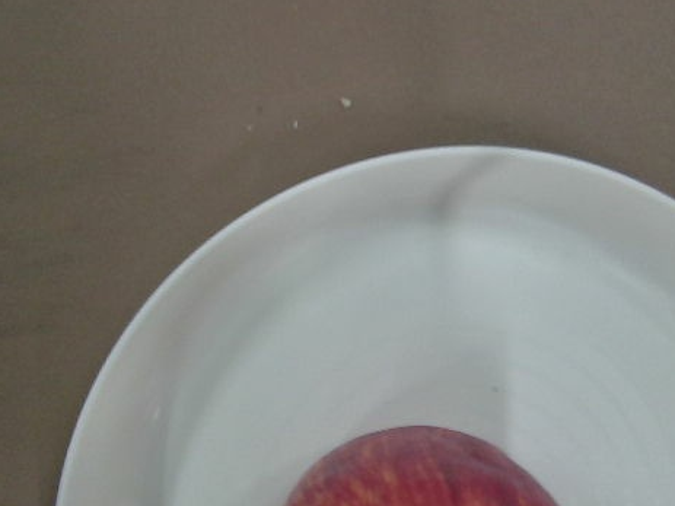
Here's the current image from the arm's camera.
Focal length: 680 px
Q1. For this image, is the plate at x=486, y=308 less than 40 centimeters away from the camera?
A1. yep

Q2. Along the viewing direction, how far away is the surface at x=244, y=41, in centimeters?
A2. 16.8 centimeters or so.

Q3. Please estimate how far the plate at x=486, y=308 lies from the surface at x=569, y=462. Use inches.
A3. ~1.7 inches

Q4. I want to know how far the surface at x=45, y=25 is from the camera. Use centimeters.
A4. Its depth is about 16.9 centimeters.

